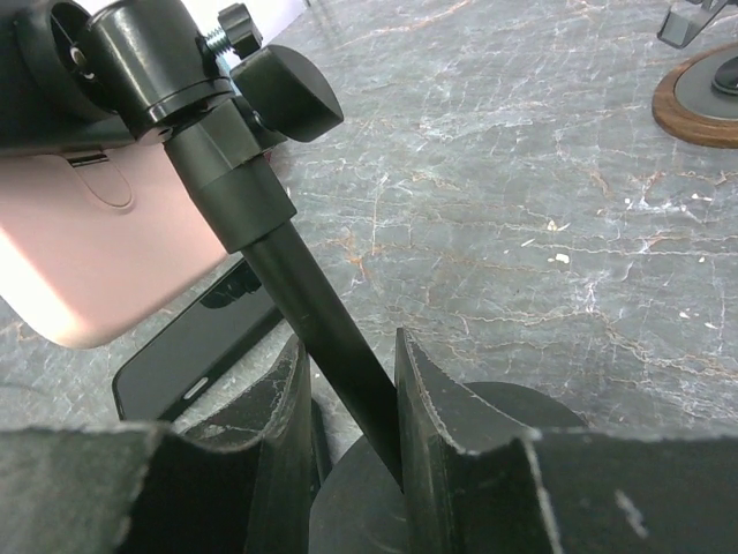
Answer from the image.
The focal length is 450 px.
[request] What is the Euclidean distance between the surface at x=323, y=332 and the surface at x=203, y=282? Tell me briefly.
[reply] ~11.3in
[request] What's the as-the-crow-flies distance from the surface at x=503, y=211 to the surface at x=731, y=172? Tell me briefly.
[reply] roughly 4.7in
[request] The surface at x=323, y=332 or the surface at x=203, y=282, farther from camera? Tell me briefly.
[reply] Looks like the surface at x=203, y=282.
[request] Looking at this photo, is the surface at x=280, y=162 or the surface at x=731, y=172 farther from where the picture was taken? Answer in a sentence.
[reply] The more distant is the surface at x=280, y=162.
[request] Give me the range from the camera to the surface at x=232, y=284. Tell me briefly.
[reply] About 13.4in from the camera.
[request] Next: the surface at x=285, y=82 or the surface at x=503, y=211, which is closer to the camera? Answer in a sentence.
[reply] That's the surface at x=285, y=82.
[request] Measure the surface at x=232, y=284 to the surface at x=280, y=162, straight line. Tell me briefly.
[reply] roughly 6.4in
